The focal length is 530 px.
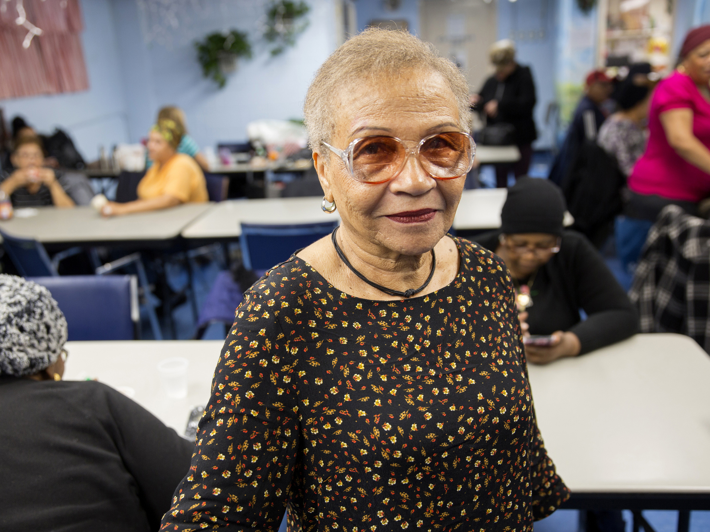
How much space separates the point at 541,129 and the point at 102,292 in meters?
9.19

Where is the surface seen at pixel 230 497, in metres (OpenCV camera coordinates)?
(-0.16, 0.30, 0.70)

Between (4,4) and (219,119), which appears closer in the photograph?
(4,4)

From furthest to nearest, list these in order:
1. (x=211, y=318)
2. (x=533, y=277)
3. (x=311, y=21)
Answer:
1. (x=311, y=21)
2. (x=211, y=318)
3. (x=533, y=277)

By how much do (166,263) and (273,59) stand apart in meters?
4.21

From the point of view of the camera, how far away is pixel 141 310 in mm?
4051

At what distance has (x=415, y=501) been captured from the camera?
779 mm

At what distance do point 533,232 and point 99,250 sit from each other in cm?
367

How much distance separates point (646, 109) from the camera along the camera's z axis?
3.91m

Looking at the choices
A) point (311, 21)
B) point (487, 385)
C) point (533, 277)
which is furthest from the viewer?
point (311, 21)

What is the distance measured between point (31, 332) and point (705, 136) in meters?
3.04

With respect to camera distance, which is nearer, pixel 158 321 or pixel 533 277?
pixel 533 277

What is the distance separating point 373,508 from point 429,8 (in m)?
9.95

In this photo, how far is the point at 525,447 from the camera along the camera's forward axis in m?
0.89

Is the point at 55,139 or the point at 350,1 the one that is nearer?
the point at 55,139

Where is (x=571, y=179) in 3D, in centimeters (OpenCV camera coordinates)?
(156, -62, 385)

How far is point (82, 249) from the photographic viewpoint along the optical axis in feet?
12.0

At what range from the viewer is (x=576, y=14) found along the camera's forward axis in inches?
290

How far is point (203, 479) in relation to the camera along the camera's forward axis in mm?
693

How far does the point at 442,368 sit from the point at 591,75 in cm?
489

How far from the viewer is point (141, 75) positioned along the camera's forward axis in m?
7.86

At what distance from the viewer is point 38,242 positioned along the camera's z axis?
261 cm

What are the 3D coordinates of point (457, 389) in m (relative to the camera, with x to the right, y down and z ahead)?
(0.15, 0.18, 0.79)
